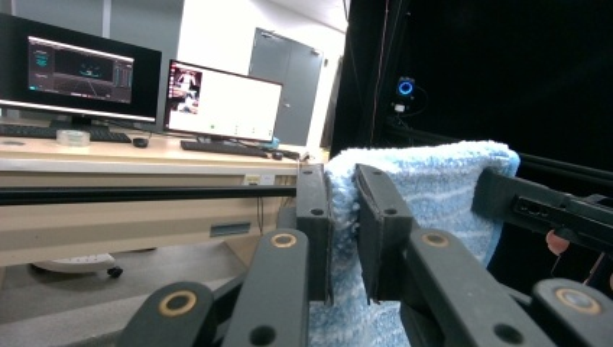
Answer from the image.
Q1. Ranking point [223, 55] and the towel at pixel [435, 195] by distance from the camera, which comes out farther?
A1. point [223, 55]

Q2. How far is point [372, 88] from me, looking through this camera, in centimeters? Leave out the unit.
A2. 141.0

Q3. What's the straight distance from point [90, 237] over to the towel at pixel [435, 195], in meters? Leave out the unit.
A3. 1.439

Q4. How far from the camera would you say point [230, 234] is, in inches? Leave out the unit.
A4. 63.5

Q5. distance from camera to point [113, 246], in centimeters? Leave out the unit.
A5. 129.4

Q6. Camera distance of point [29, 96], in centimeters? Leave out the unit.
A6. 130.3

